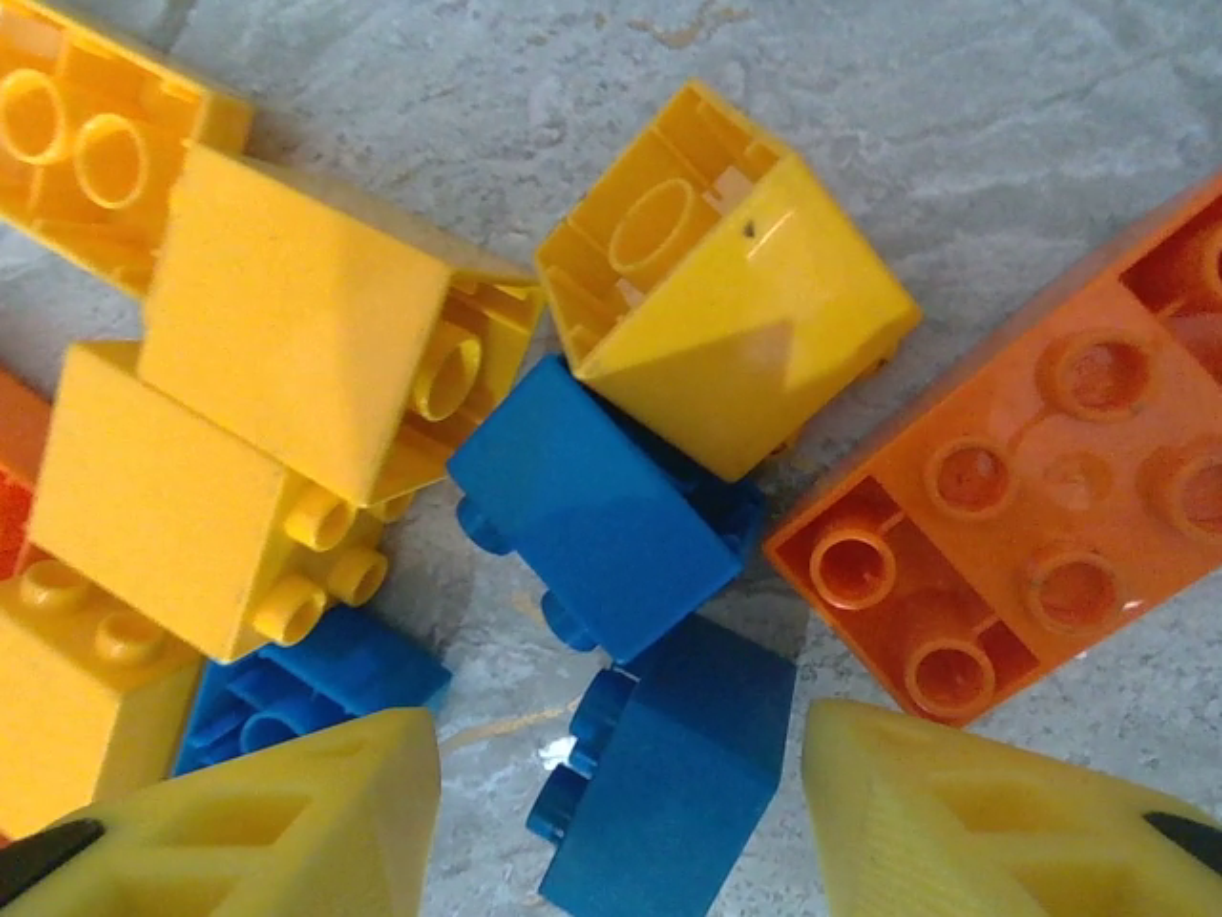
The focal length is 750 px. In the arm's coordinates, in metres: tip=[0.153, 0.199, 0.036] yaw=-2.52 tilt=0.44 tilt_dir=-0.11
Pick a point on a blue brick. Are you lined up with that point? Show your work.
Blue brick: at (669, 784)
Going straight down, the gripper lands at: (622, 741)
Offset right in the image ≈ 0.006 m
Offset up in the image ≈ -0.003 m
Image right, in the arm's axes = (cos(yaw), sin(yaw)) = (cos(-2.52), sin(-2.52)) = (-0.813, -0.582)
Image up, in the arm's axes = (-sin(yaw), cos(yaw)) = (0.582, -0.813)
Move = offset right × image right + offset up × image up = 0.006 × (-0.813, -0.582) + (-0.003) × (0.582, -0.813) = (-0.007, -0.001) m
Goal = tip + move = (0.153, 0.199) + (-0.007, -0.001) = (0.146, 0.198) m
Distance to move = √((-0.007)² + (-0.001)²) = 0.007 m
Lined up (within 0.02 m)? 0.007 < 0.02, so yes
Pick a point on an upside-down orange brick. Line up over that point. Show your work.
Upside-down orange brick: at (1032, 497)
Going straight down, the gripper lands at: (622, 741)
Offset right in the image ≈ 0.044 m
Offset up in the image ≈ 0.032 m
Image right, in the arm's axes = (cos(yaw), sin(yaw)) = (cos(-2.52), sin(-2.52)) = (-0.813, -0.582)
Image up, in the arm's axes = (-sin(yaw), cos(yaw)) = (0.582, -0.813)
Move = offset right × image right + offset up × image up = 0.044 × (-0.813, -0.582) + 0.032 × (0.582, -0.813) = (-0.017, -0.052) m
Goal = tip + move = (0.153, 0.199) + (-0.017, -0.052) = (0.136, 0.147) m
Distance to move = √((-0.017)² + (-0.052)²) = 0.055 m
Lined up to begin with (within 0.02 m)? 0.055 ≥ 0.02, so no
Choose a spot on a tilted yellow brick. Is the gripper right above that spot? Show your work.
Tilted yellow brick: at (736, 306)
Going straight down, the gripper lands at: (622, 741)
Offset right in the image ≈ 0.013 m
Offset up in the image ≈ 0.053 m
Image right, in the arm's axes = (cos(yaw), sin(yaw)) = (cos(-2.52), sin(-2.52)) = (-0.813, -0.582)
Image up, in the arm's axes = (-sin(yaw), cos(yaw)) = (0.582, -0.813)
Move = offset right × image right + offset up × image up = 0.013 × (-0.813, -0.582) + 0.053 × (0.582, -0.813) = (0.020, -0.051) m
Goal = tip + move = (0.153, 0.199) + (0.020, -0.051) = (0.173, 0.148) m
Distance to move = √(0.020² + (-0.051)²) = 0.055 m
Lined up (within 0.02 m)? 0.055 ≥ 0.02, so no
